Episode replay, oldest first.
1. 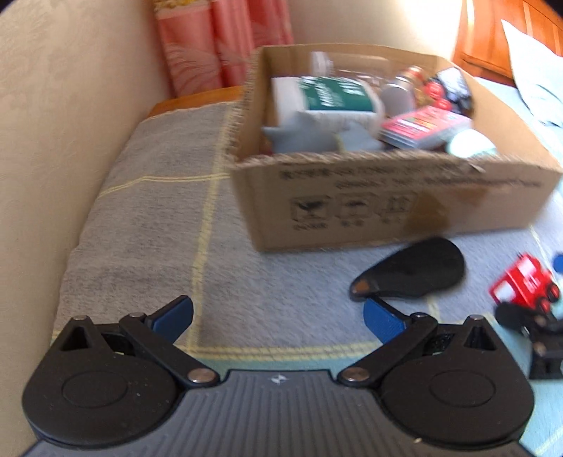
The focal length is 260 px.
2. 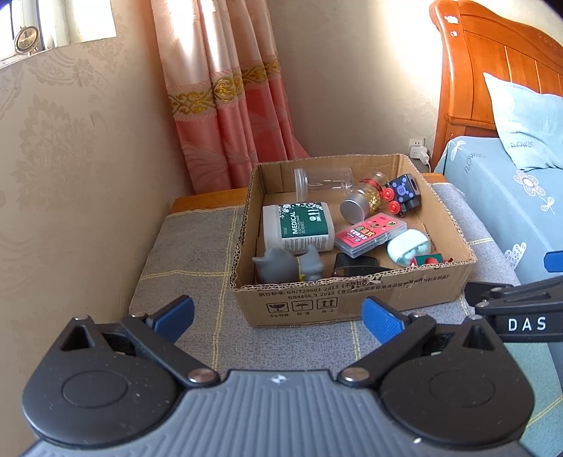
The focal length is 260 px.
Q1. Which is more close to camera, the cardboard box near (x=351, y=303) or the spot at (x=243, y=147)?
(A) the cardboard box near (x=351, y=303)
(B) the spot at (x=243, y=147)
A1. A

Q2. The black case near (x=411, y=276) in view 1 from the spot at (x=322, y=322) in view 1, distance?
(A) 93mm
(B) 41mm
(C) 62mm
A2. C

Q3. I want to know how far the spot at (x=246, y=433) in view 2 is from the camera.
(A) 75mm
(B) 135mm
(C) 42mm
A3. C

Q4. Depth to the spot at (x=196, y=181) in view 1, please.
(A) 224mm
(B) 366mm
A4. A

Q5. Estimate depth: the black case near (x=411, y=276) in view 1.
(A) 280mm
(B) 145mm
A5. B

